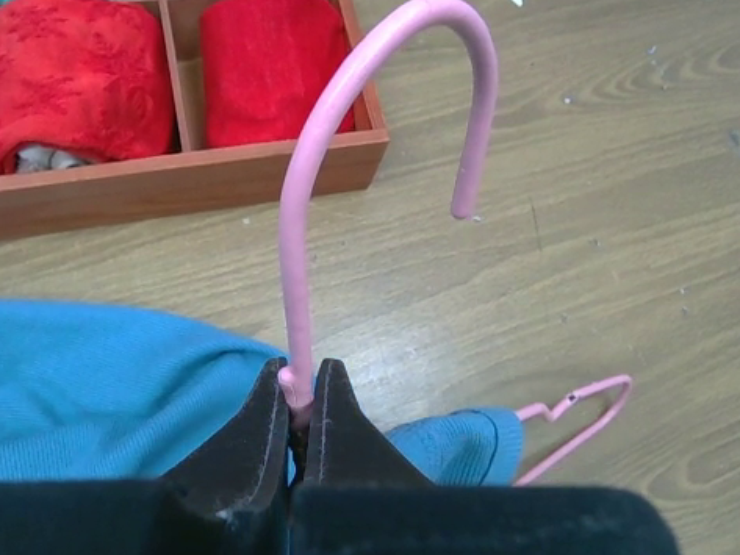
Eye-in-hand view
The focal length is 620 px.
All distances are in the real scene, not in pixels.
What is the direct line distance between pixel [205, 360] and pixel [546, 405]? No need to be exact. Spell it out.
seventeen centimetres

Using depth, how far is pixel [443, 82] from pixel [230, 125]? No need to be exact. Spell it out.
fourteen centimetres

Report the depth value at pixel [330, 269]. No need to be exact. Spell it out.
thirty-one centimetres

